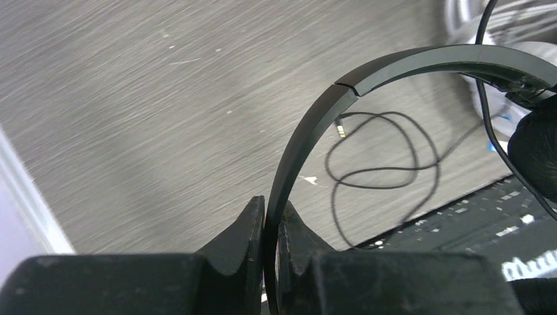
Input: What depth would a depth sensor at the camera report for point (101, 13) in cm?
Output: approx. 36.7 cm
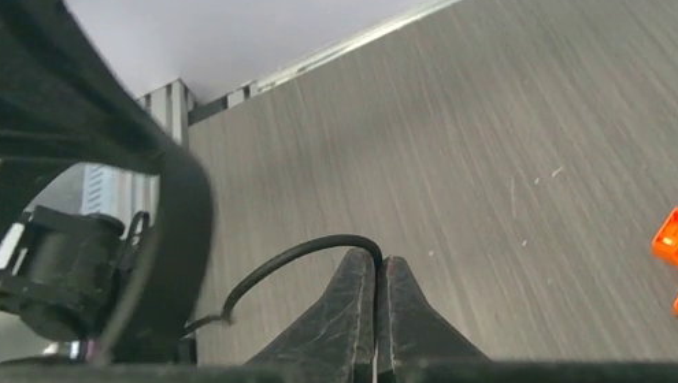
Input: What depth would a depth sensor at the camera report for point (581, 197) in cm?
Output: approx. 43.8 cm
